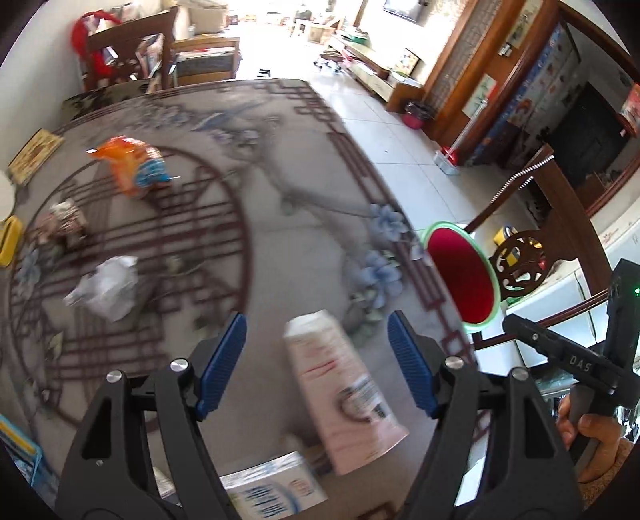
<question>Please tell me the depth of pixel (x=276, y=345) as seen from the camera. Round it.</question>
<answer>23 centimeters.</answer>
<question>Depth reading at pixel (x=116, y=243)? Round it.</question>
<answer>23 centimeters.</answer>
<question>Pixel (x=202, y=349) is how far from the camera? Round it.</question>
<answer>9 centimeters.</answer>
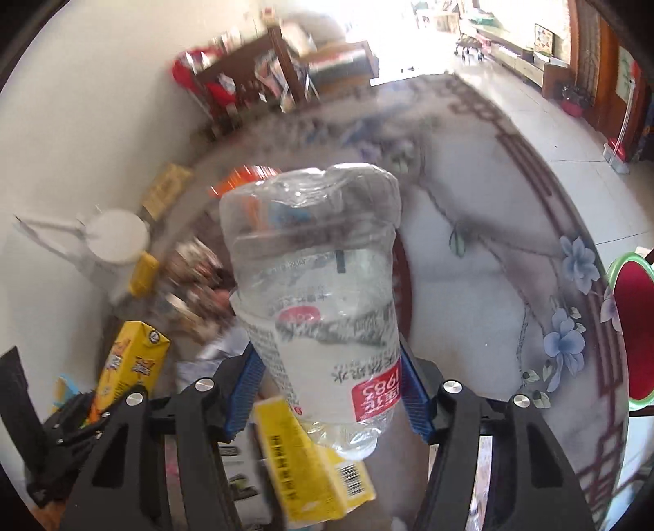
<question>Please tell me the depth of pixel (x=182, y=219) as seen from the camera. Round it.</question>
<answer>44 centimeters.</answer>
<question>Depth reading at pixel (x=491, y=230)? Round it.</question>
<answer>21 centimeters.</answer>
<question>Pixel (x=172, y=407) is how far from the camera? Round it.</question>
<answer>6 centimeters.</answer>
